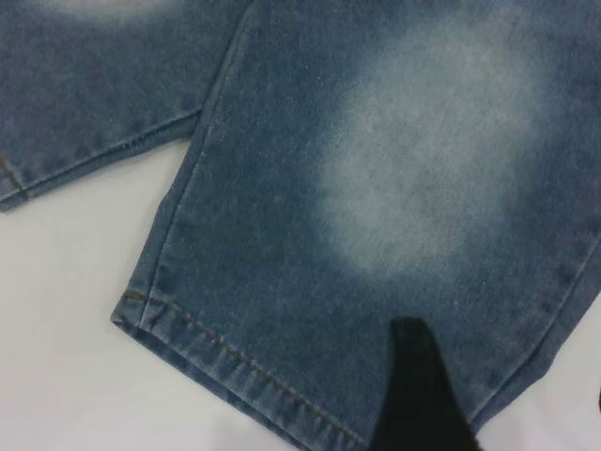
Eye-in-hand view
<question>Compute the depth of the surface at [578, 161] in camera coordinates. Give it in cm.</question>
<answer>It's 29.7 centimeters away.</answer>
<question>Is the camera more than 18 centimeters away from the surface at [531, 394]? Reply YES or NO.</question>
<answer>YES</answer>
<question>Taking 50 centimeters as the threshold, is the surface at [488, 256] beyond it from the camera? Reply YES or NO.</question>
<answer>NO</answer>
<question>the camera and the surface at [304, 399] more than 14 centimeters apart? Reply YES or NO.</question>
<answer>YES</answer>
